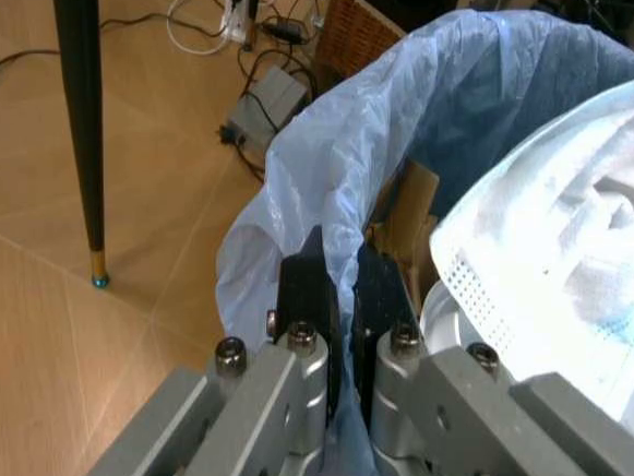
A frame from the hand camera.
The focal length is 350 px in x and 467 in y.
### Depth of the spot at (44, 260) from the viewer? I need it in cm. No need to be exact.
About 70 cm from the camera.

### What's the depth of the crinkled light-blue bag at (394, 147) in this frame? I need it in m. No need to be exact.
The camera is 0.14 m from the crinkled light-blue bag at (394, 147).

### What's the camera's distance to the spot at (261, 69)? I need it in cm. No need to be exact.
Approximately 113 cm.

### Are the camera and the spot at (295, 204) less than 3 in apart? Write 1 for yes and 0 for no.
0

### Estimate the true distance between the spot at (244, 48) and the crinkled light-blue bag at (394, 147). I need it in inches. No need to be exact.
Around 45 in, point to point.

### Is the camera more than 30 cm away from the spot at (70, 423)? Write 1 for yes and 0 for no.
1

